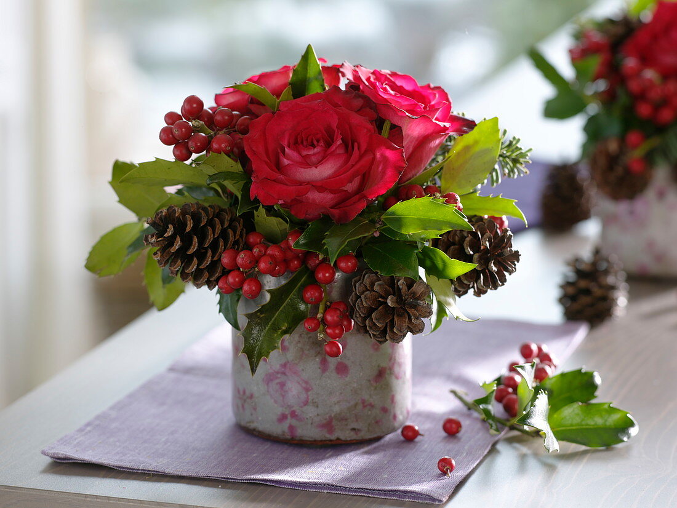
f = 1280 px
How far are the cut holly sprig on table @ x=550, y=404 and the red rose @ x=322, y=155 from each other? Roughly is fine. My estimate is 0.22 m.
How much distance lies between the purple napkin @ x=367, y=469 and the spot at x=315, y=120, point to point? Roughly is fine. Close to 0.20 m.
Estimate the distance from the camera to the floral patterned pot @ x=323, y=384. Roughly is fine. About 0.73 m.
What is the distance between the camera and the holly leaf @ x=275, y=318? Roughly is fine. Estimated at 0.70 m.
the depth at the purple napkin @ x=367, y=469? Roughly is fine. Maybe 0.71 m.
